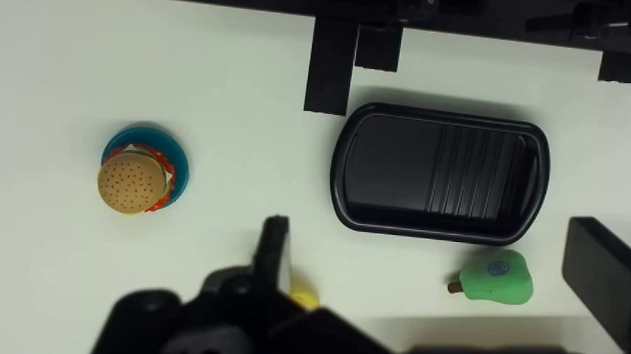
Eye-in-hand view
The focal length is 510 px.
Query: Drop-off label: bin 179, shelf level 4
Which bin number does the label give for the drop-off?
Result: The label gives bin 179 for the drop-off.
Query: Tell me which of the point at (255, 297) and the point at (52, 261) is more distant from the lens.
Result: The point at (52, 261).
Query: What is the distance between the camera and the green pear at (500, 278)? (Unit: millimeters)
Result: 605 millimeters.
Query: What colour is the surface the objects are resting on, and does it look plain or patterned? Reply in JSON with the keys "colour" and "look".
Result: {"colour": "white", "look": "plain"}
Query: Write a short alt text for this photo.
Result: A toy burger, a black tray and a green toy pear sit on a white surface, seen from above past a dark gripper.
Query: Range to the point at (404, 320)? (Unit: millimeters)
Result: 673 millimeters.
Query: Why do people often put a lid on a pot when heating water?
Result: A lid traps heat and steam, so the water boils sooner and less energy is used.
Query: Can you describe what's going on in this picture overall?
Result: A camera looks down at a white surface holding a toy burger on a round blue-green base, a black rectangular tray and a green pear-shaped toy. Dark, blurry gripper parts fill the bottom of the view and one side, with something yellow partly hidden behind them. A dark structure runs along the top edge.
